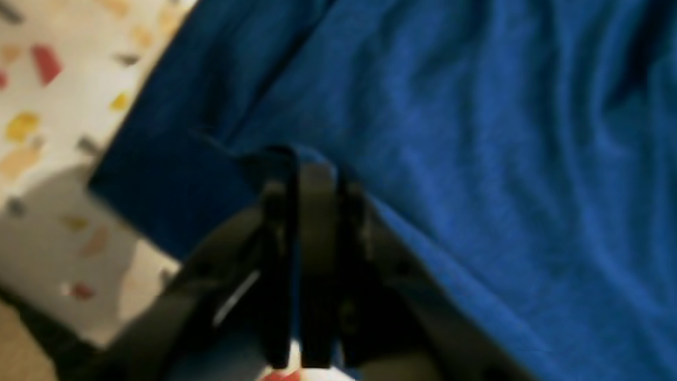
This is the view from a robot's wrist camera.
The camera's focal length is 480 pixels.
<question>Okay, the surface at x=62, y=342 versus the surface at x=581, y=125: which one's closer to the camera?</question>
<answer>surface at x=62, y=342</answer>
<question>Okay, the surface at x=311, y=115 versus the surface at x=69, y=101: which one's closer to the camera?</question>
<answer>surface at x=69, y=101</answer>
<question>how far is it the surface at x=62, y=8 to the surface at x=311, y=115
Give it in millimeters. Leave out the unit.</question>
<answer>105</answer>
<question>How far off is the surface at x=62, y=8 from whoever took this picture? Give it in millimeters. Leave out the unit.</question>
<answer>176</answer>
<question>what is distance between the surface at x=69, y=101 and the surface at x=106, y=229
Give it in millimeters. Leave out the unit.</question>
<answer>51</answer>
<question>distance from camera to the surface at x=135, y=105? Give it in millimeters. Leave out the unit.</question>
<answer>188</answer>
